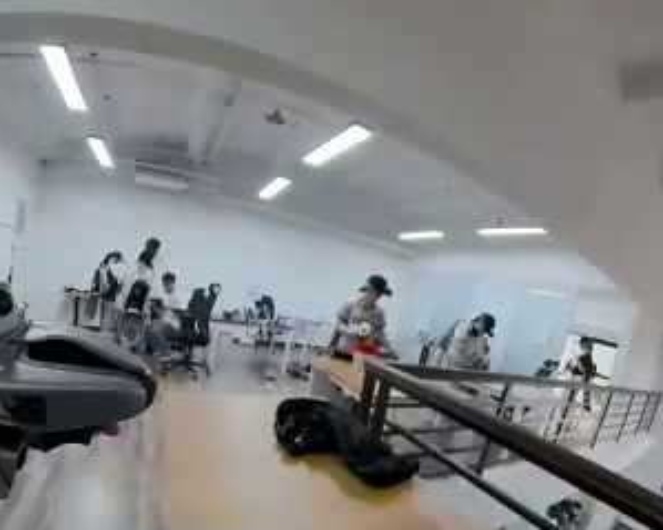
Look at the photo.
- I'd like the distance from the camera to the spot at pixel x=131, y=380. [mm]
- 177 millimetres
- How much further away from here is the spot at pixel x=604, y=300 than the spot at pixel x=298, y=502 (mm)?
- 3708 millimetres
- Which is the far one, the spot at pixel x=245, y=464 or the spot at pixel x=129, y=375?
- the spot at pixel x=245, y=464
